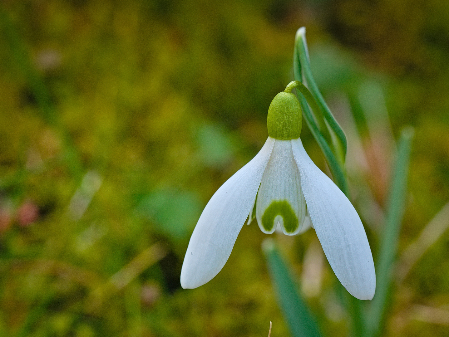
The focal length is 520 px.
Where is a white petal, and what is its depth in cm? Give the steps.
Location: (337, 227)
Endpoints: (295, 139), (371, 298)
Size in the image = √((371 − 295)² + (298 − 139)²) = 176 px
Actual size ≈ 2.2 cm
Depth = focal length × actual size ÷ size in the image = 520 × 2.2 ÷ 176 = 6.5 cm
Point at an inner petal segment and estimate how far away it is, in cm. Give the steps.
Location: (280, 193)
Endpoints: (282, 140), (282, 231)
Size in the image = 231 − 140 = 91 px
Actual size ≈ 1.3 cm
Depth = focal length × actual size ÷ size in the image = 520 × 1.3 ÷ 91 = 7.4 cm
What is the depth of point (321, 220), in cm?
6.6
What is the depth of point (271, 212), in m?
0.073
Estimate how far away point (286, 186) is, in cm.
7.1
